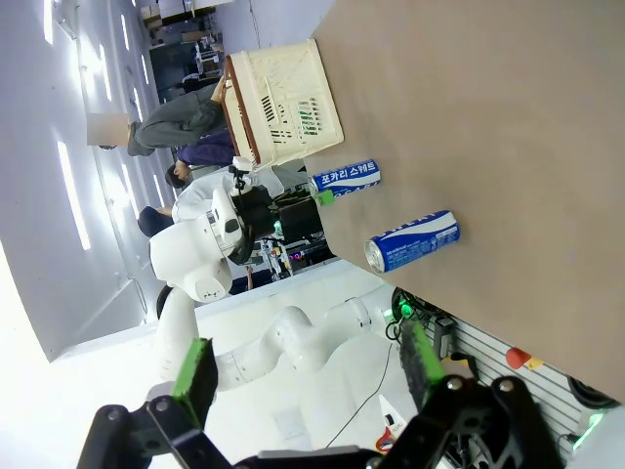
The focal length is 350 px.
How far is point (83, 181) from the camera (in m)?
3.180
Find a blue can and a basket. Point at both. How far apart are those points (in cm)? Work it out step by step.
Blue can: at (353, 178), depth ≈ 64.6 cm
Basket: at (278, 105), depth ≈ 71.0 cm
Difference in the image plane ≈ 22.8 cm
Depth difference = 71.0 - 64.6 = 6.4 cm
Distance = √(difference in the image plane² + depth difference²) = √(22.8² + 6.4²) = 23.7 cm
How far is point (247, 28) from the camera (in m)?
4.183
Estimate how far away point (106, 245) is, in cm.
339.4
